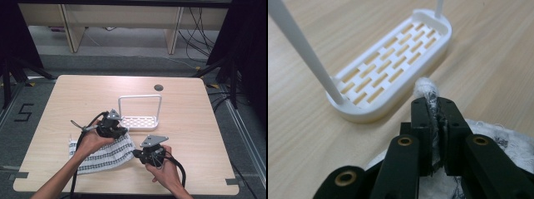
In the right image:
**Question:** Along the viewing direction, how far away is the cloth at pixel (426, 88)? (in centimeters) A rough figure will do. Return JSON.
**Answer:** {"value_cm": 11}

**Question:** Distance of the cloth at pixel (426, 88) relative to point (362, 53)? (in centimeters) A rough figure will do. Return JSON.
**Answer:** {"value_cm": 14}

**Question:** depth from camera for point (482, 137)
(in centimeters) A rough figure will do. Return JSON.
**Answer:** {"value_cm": 7}

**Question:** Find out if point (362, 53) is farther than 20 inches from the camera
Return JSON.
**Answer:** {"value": false}

